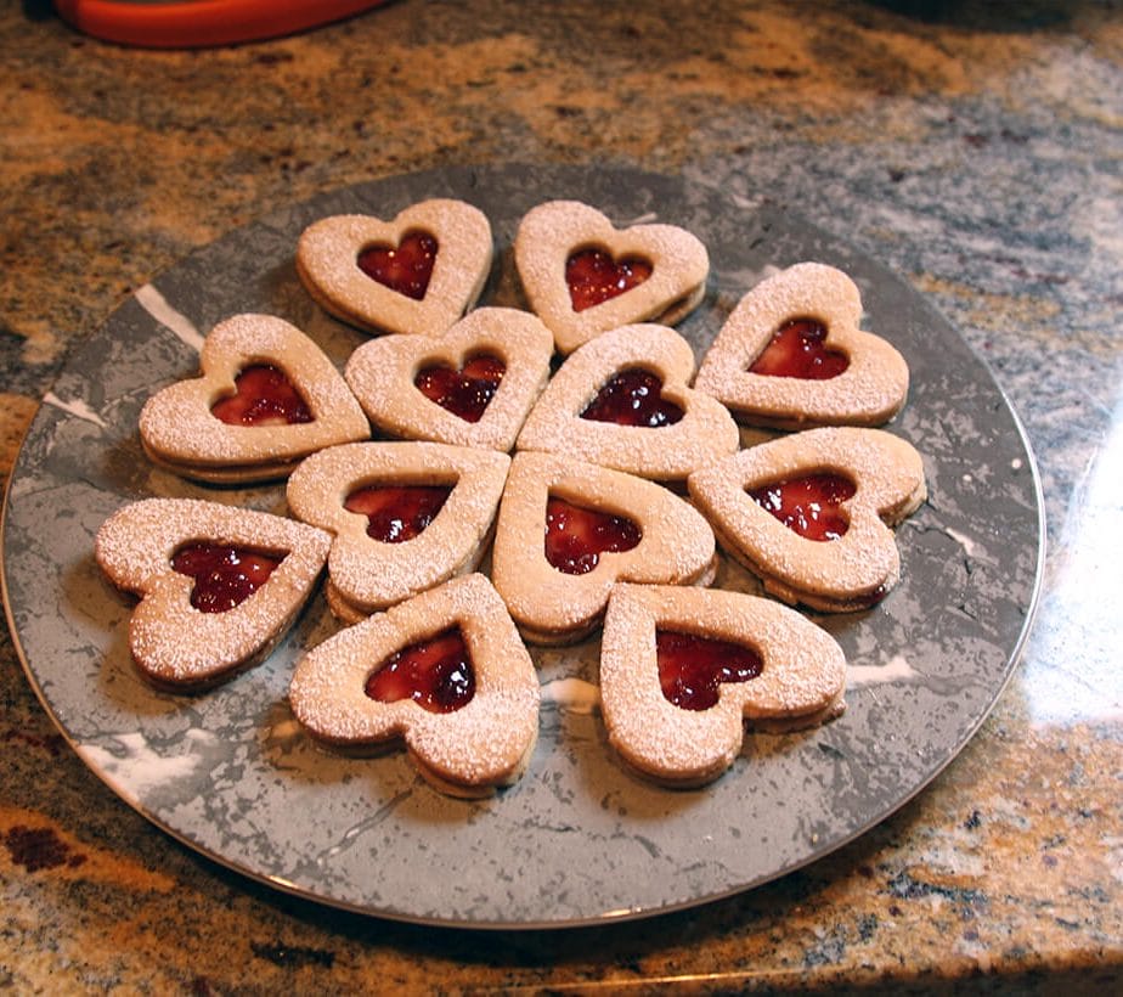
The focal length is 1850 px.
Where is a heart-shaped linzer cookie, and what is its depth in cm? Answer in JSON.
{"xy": [430, 687], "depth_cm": 50.3}
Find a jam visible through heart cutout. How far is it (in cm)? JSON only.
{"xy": [224, 573], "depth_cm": 52.7}
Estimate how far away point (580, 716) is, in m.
0.501
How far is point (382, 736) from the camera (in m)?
0.488
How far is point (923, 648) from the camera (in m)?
0.517
